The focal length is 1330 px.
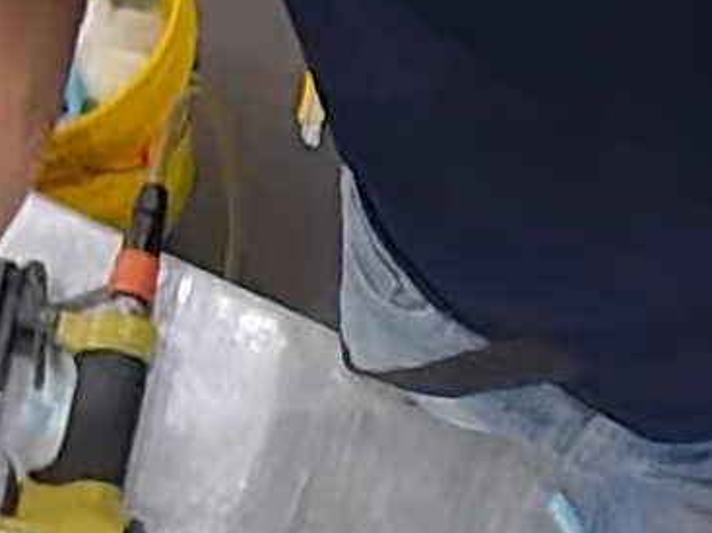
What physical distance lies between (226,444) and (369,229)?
9.86 inches

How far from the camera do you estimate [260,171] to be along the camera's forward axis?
1.587 m

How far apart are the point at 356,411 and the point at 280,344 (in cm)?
6.6

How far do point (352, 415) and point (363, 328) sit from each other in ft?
0.386

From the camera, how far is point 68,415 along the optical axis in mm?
807

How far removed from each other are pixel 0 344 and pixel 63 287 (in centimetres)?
5.7

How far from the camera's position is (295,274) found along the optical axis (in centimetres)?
159.6

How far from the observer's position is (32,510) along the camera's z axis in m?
0.753

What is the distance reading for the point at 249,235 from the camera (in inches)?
61.73

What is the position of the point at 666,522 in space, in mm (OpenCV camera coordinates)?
(135, 112, 571)

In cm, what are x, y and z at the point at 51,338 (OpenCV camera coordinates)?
(-18.5, 4.4, 81.1)

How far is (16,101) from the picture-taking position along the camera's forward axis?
1.600 feet

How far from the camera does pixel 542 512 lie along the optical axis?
2.575 ft

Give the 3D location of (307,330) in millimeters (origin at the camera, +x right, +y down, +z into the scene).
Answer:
(-30, 41, 838)

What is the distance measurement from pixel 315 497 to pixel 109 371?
146mm

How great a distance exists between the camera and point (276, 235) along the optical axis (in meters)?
1.585

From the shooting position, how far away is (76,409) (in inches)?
31.05

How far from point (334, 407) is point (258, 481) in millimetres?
65
